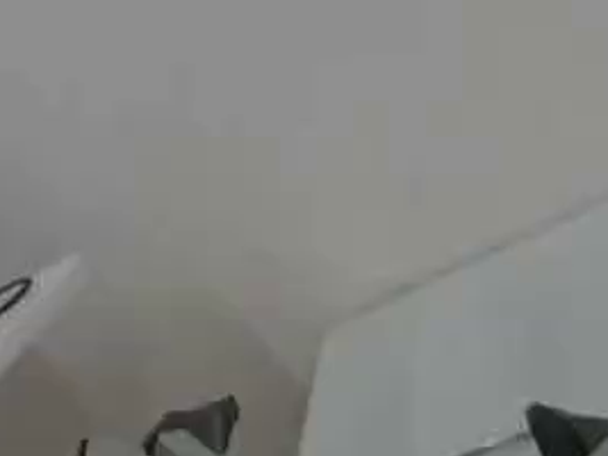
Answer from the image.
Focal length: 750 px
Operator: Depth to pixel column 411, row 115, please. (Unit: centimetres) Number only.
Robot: 68
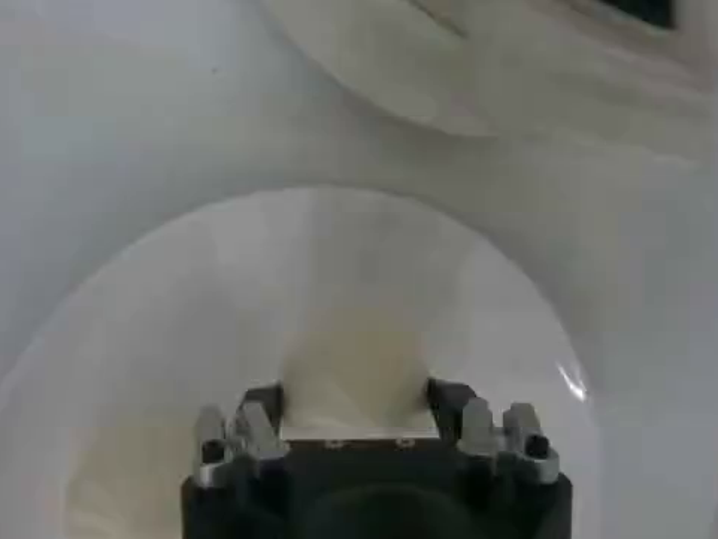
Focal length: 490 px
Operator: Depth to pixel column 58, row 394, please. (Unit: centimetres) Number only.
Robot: 20
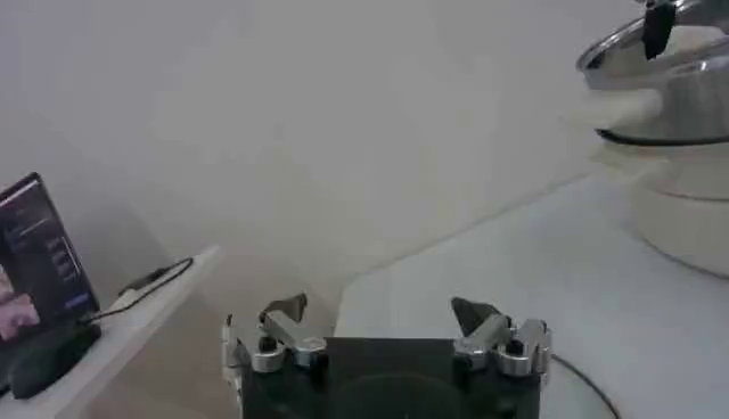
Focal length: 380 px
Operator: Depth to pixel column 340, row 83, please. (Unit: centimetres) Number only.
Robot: 63
